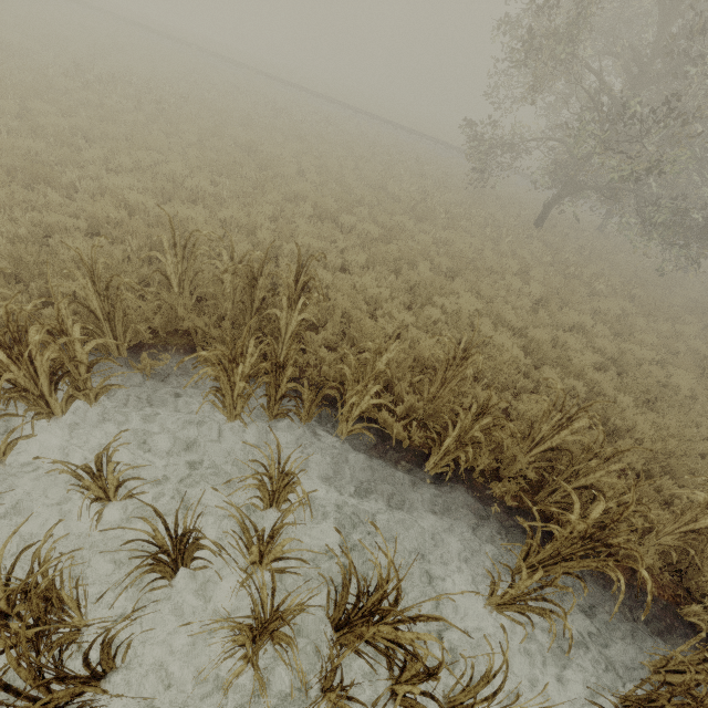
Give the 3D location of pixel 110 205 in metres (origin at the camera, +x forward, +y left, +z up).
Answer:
(6.74, 4.64, 2.83)

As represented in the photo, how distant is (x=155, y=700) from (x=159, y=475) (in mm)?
2027

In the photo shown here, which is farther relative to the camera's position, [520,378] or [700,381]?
[700,381]

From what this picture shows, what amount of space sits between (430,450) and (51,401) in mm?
4806

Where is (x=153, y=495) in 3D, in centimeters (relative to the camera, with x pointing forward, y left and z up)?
(406, 230, -162)

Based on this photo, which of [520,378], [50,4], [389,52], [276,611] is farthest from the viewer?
[389,52]

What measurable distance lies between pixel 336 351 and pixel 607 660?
5.33 m

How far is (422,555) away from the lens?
14.1ft

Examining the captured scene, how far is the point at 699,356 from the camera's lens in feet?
34.2

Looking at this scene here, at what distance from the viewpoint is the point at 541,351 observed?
774cm

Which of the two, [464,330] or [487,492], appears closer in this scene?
[487,492]

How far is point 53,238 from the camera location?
19.7ft

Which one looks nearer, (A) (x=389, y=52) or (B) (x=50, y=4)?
(B) (x=50, y=4)

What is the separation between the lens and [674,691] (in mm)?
3227

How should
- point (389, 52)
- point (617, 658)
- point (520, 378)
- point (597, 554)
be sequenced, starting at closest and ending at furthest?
point (597, 554) < point (617, 658) < point (520, 378) < point (389, 52)

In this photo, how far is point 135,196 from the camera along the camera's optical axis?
7258mm

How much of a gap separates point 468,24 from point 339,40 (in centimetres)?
2165

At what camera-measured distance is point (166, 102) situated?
14.1 meters

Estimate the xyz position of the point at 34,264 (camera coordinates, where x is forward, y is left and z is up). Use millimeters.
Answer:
(5035, 4540, 1267)

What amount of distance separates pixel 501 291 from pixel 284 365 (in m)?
7.87

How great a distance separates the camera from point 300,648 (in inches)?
137

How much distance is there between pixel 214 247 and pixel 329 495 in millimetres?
5255

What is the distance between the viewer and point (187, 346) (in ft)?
17.9
